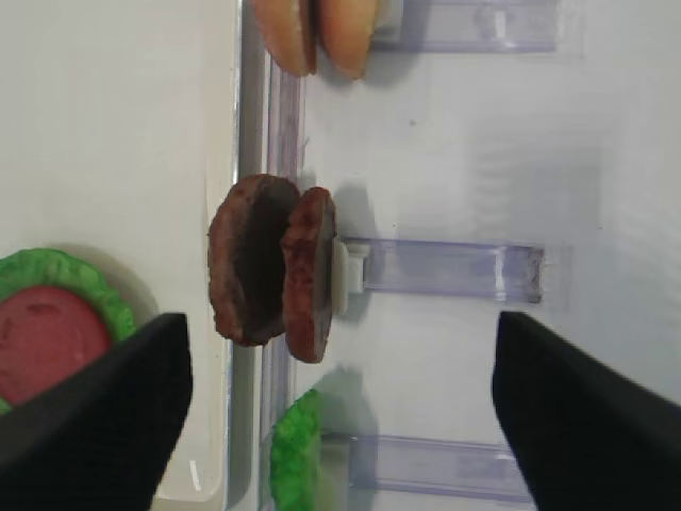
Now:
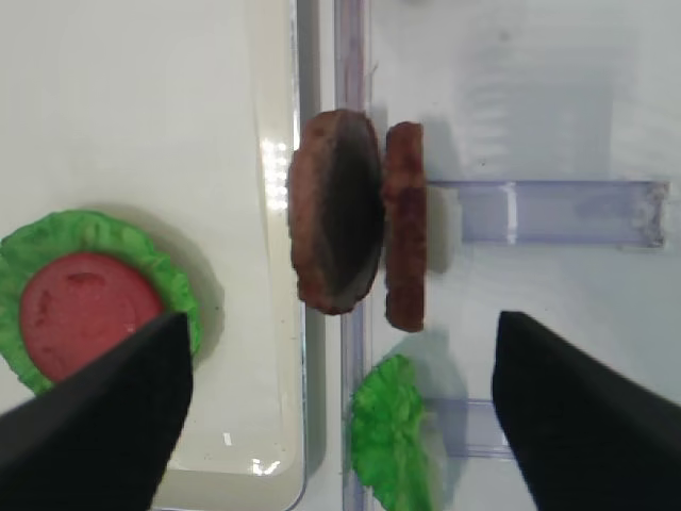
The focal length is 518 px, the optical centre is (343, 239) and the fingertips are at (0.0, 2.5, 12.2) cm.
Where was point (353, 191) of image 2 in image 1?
[271, 242]
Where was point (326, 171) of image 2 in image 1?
[242, 224]
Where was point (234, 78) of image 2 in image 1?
[188, 144]
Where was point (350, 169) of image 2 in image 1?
[265, 224]
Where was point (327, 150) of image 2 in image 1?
[245, 207]
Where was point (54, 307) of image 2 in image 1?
[14, 333]
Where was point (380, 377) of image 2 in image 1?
[299, 410]
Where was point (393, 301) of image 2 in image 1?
[288, 333]
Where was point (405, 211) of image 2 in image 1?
[297, 258]
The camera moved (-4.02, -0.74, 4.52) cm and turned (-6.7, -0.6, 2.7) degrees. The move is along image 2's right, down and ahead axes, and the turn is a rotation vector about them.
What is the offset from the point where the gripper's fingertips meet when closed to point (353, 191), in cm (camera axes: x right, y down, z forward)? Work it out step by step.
Match in image 1: (271, 242)
Lens distortion: small
Corrected for the turn = (271, 242) rotated by (6.7, 0.6, -2.7) degrees = (275, 185)
Disparity in x = 275 - 353 = -78 px
Pixels from centre = 275 - 343 = -68 px
Depth = (focal length * move right - pixels from centre * move ahead) / disparity = (518 * (-4.02) - (-68) * 4.52) / (-78) = (-2082.36 - (-307.36)) / (-78) = -1775 / (-78) = 22.8 cm
Right of the camera = (x - centre x) * depth / focal length = (353 - 343) * 22.8 / 518 = 0.4 cm
Down from the camera = (y - centre y) * depth / focal length = (191 - 239) * 22.8 / 518 = -2.1 cm
From the fingertips = (right, down, depth) - fingertips = (0.4, -2.1, 22.8) - (0.0, 2.5, 12.2) = (0.4, -4.6, 10.6) cm
Between the fingers? no
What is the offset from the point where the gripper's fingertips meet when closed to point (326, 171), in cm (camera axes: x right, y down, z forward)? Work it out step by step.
Match in image 1: (242, 224)
Lens distortion: small
Corrected for the turn = (242, 224) rotated by (6.7, 0.6, -2.7) degrees = (245, 168)
Disparity in x = 245 - 326 = -81 px
Pixels from centre = 245 - 343 = -98 px
Depth = (focal length * move right - pixels from centre * move ahead) / disparity = (518 * (-4.02) - (-98) * 4.52) / (-81) = (-2082.36 - (-442.96)) / (-81) = -1639.4 / (-81) = 20.2 cm
Right of the camera = (x - centre x) * depth / focal length = (326 - 343) * 20.2 / 518 = -0.7 cm
Down from the camera = (y - centre y) * depth / focal length = (171 - 239) * 20.2 / 518 = -2.7 cm
From the fingertips = (right, down, depth) - fingertips = (-0.7, -2.7, 20.2) - (0.0, 2.5, 12.2) = (-0.7, -5.2, 8.0) cm
Between the fingers? no
